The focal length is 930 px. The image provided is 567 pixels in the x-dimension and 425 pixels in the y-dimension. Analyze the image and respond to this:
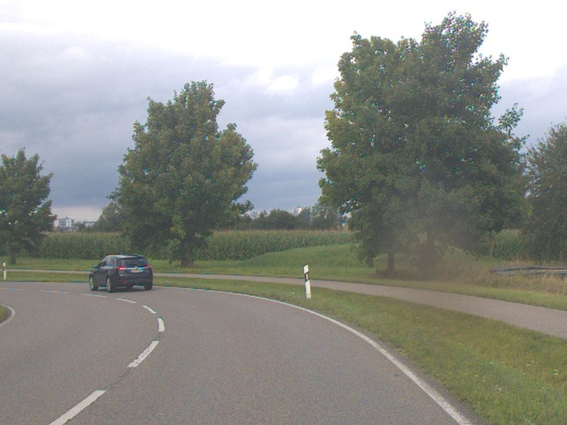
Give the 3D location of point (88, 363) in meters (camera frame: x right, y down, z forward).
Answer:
(-2.68, 1.98, 12.79)

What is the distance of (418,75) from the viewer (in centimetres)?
3940

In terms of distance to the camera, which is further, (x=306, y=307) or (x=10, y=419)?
(x=306, y=307)

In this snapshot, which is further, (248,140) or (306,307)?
(248,140)

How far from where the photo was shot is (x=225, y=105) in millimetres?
59145

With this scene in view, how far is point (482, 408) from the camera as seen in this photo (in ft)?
27.7

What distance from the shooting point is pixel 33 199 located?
70135 mm

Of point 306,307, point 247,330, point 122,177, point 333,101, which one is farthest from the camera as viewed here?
point 122,177

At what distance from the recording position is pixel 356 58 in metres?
45.0

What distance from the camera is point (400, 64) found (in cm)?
4380

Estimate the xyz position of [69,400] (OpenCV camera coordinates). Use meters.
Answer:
(-2.18, 1.83, 9.53)

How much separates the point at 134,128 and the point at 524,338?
44.8 meters

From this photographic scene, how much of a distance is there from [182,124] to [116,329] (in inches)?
1558

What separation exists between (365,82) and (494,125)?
653 cm

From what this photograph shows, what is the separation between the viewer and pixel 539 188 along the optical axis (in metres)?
51.4

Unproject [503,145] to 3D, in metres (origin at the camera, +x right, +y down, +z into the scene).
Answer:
(9.50, -2.74, 39.76)

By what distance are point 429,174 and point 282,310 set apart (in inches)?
679

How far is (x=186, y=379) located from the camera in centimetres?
1079

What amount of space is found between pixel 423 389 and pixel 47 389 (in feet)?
13.5

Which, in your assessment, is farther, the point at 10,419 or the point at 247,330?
the point at 247,330

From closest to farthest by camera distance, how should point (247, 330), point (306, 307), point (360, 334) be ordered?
point (360, 334) → point (247, 330) → point (306, 307)

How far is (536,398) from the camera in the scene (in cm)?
860

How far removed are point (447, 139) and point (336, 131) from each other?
6.70 metres
